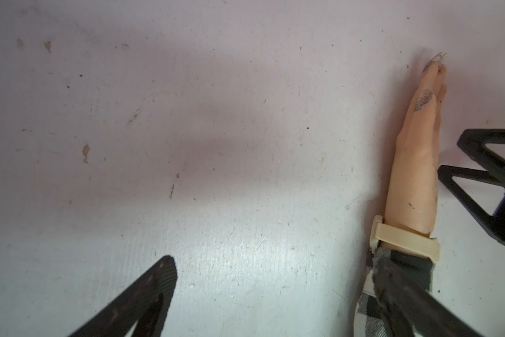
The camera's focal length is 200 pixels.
the watch at column 403, row 240 side relative to gripper (left/right): right
the watch at column 403, row 240 forward separation from fingertips along the gripper's pointing direction (metres): 0.064
